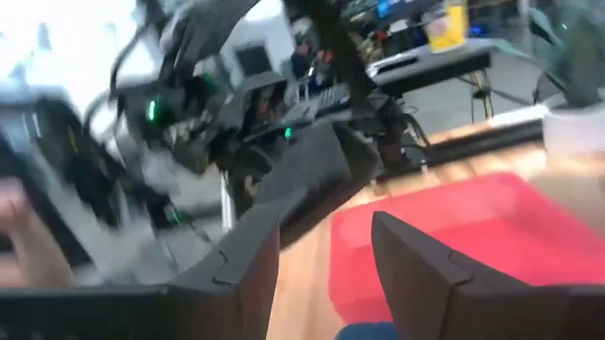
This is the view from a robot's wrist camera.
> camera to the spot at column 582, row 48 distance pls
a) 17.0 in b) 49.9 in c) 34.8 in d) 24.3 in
a) 17.0 in
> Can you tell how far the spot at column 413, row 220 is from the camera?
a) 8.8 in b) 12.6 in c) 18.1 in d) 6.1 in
c) 18.1 in
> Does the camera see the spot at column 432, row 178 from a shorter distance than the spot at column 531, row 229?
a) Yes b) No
b) No
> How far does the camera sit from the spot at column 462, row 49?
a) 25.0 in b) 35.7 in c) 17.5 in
b) 35.7 in
